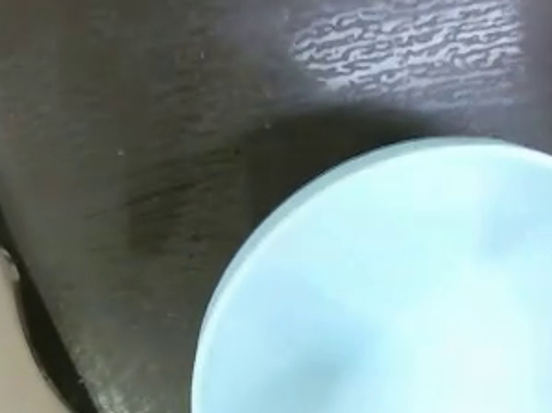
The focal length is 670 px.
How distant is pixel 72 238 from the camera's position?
179 millimetres

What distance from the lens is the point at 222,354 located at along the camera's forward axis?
134 millimetres

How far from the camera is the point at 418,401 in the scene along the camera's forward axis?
151mm

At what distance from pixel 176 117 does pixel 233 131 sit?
0.015 m

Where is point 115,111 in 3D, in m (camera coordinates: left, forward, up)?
(0.042, 0.171, 0.025)

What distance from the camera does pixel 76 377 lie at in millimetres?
190

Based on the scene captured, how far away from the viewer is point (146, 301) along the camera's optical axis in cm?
18.6

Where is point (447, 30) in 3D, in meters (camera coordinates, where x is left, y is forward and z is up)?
(-0.045, 0.171, 0.048)

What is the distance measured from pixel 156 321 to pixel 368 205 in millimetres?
85

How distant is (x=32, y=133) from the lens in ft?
0.559

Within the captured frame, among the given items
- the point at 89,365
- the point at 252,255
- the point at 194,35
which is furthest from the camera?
the point at 89,365

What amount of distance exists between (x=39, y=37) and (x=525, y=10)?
0.128 metres

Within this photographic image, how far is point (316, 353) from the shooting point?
0.142 meters

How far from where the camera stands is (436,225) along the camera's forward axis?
13.5 centimetres

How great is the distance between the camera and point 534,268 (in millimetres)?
141

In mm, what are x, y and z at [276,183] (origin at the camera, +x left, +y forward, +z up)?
(0, 180, 6)

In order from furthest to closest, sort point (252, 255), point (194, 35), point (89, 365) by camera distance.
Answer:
1. point (89, 365)
2. point (194, 35)
3. point (252, 255)

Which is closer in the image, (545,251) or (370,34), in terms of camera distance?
(545,251)

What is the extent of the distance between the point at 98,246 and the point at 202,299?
33 millimetres

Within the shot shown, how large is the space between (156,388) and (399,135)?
0.102 meters

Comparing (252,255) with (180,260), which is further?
(180,260)

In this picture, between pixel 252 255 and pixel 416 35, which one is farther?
pixel 416 35

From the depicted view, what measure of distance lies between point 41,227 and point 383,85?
9.9 centimetres
